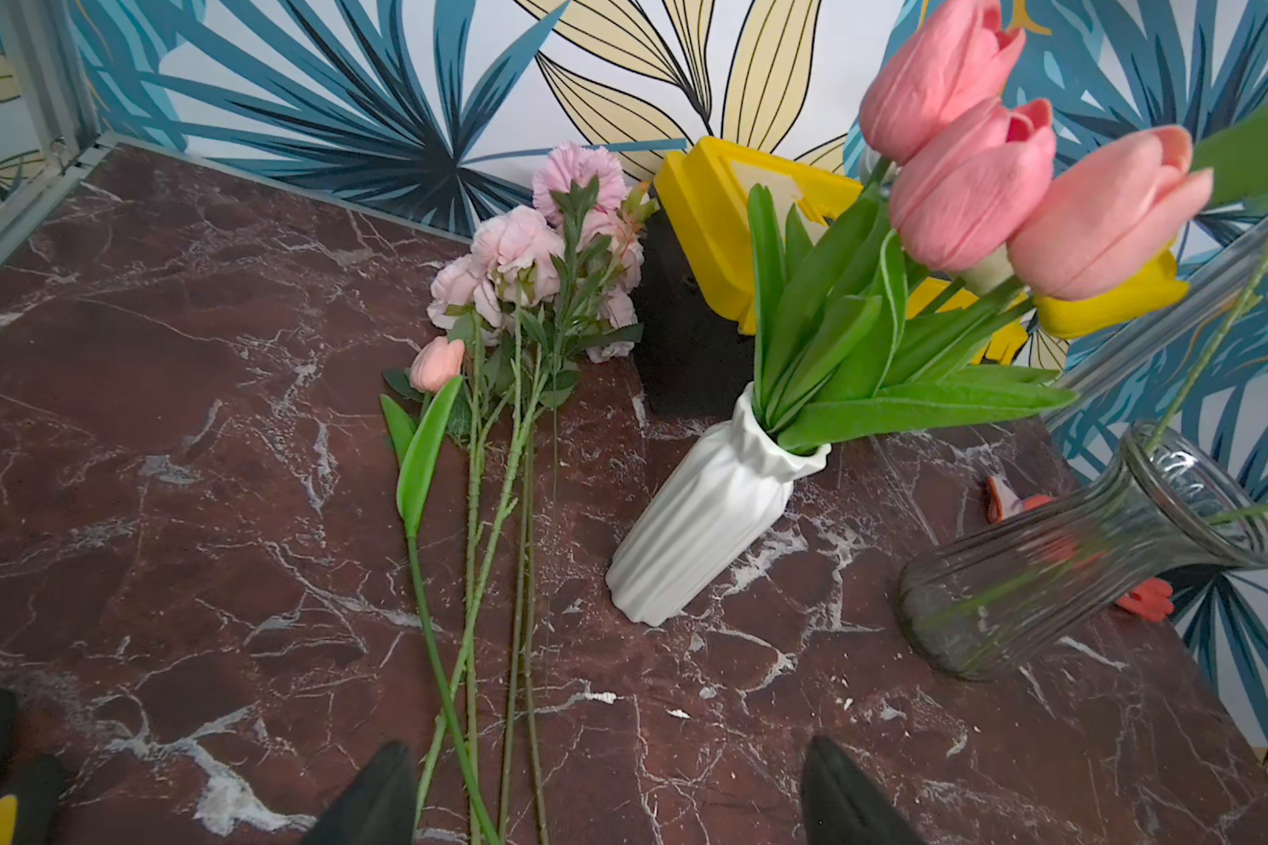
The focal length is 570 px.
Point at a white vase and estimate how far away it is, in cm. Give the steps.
Position in the image: (723, 496)
Edges: (668, 479), (746, 548)
Apparent size = √((746 − 668)² + (548 − 479)²) = 104 px
Physical size ≈ 5.7 cm
Distance from the camera = focal length × physical size / apparent size = 570 × 5.7 / 104 = 31.2 cm
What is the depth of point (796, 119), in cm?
55.4
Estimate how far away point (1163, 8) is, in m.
0.508
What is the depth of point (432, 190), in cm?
57.3
